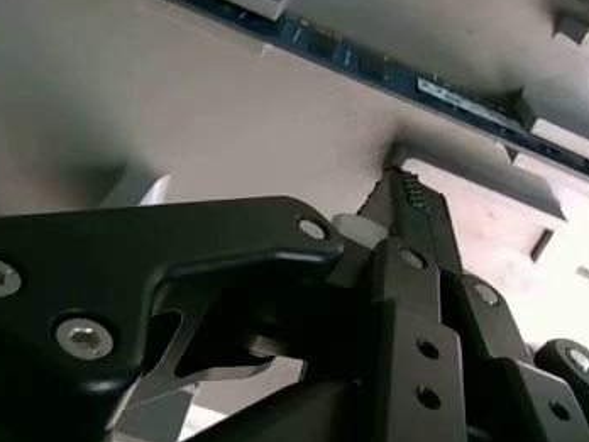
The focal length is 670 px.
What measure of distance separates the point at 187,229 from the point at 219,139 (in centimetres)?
11.7

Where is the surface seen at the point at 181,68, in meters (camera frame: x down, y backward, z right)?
(-0.046, -0.209, -0.034)

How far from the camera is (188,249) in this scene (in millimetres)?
99

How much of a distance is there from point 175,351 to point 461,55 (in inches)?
5.31

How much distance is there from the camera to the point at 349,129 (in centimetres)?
21.2

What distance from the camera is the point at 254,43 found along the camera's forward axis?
0.179 metres

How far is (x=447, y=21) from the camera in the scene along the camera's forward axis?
0.194 m

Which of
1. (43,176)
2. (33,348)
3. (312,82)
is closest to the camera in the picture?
(33,348)

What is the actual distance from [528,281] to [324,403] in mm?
162

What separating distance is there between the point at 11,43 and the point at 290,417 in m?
0.174

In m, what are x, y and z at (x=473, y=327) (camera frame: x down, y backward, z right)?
(0.019, -0.114, 0.031)

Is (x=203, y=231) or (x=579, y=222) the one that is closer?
(x=203, y=231)

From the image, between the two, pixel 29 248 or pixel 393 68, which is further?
pixel 393 68

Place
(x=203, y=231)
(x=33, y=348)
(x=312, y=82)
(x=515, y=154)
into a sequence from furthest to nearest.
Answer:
(x=312, y=82) > (x=515, y=154) > (x=203, y=231) > (x=33, y=348)

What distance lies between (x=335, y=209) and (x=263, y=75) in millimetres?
49

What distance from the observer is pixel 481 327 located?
0.114 m

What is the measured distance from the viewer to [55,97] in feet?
0.717

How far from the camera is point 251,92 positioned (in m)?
0.210

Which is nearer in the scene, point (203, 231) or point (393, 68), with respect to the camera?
point (203, 231)

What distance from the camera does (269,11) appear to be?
175mm

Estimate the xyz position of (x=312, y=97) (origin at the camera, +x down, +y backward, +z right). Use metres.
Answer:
(-0.038, -0.208, 0.006)

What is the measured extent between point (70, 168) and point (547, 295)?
0.555 ft

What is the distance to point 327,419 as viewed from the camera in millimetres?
84
